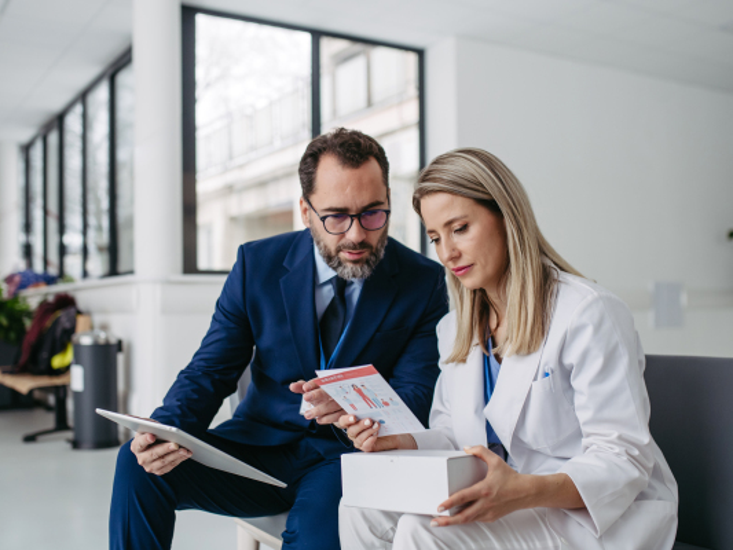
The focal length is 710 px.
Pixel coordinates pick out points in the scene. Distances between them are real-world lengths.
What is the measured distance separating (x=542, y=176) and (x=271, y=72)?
2.34 m

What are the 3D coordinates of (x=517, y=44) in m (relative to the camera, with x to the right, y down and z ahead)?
(1.21, -1.85, 5.67)

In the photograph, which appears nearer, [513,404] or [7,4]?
[513,404]

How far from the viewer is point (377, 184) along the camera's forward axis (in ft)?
6.00

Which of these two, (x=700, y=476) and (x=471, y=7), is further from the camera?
(x=471, y=7)

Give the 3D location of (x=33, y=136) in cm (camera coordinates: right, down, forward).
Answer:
(-403, -167, 854)

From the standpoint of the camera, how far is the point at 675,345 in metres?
6.58

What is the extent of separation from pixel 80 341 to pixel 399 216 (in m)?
2.63

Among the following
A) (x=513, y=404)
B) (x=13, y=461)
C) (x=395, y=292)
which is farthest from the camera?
(x=13, y=461)

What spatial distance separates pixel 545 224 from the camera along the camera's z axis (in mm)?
5845

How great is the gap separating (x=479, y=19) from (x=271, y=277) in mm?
3851

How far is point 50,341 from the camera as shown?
510 cm

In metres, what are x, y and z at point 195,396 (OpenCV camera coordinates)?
(-0.44, 0.31, 1.82)

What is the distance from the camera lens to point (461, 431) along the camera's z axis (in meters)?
1.58

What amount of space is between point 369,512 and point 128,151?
4.98 meters

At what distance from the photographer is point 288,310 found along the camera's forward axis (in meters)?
1.86

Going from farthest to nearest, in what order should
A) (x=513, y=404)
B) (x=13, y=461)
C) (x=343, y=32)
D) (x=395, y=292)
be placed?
(x=343, y=32), (x=13, y=461), (x=395, y=292), (x=513, y=404)

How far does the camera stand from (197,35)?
16.1 feet

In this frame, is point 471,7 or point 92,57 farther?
point 92,57

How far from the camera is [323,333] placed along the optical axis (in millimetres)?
1895

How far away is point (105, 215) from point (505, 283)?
18.2 ft

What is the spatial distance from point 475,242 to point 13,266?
8.80 meters

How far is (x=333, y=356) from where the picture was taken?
1809 mm
